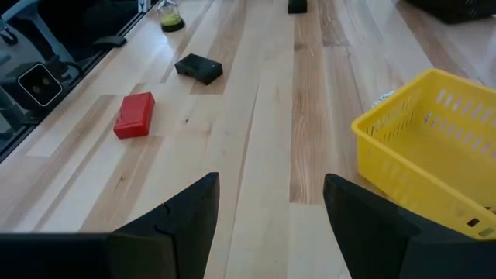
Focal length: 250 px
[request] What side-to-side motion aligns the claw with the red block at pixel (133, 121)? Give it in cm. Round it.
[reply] Left: 14 centimeters.
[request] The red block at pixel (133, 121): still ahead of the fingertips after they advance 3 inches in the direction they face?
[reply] Yes.
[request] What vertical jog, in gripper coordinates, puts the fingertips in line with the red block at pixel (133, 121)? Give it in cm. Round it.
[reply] Down: 2 centimeters.
